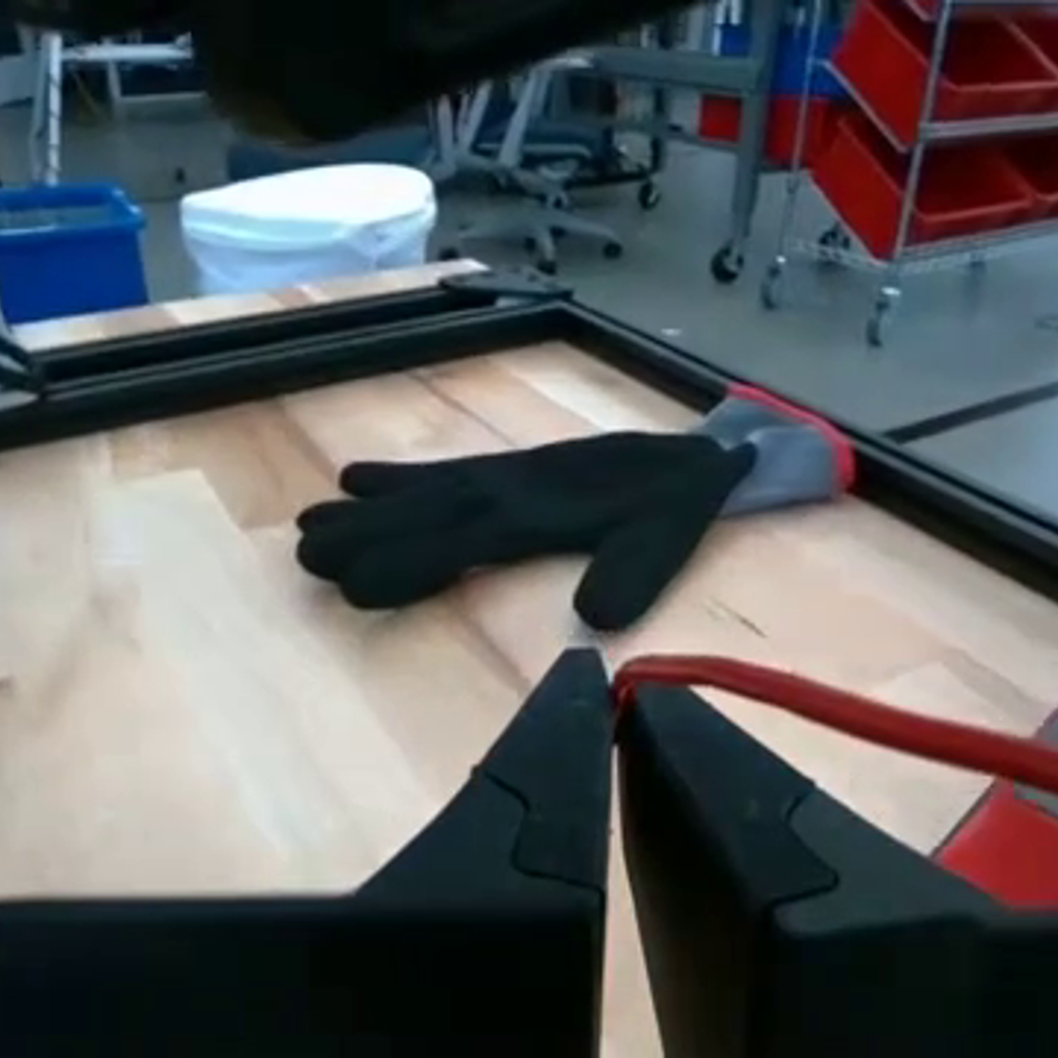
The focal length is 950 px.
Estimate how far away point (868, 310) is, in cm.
306.2
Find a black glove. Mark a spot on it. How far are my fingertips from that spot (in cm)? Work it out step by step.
Where the fingertips would meet: at (617, 695), depth ~ 10.9 cm
Black glove: at (615, 498), depth ~ 36.3 cm
Forward = object depth - fingertip depth = 36.3 - 10.9 = 25.4 cm
Right of the fingertips ~ 2.4 cm
Down from the fingertips ~ -3.2 cm
Total distance = sqrt(forward**2 + right**2 + down**2) = sqrt(25.4**2 + 2.4**2 + (-3.2)**2) = 25.7 cm
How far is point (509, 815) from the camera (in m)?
0.068
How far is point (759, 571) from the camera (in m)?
0.346
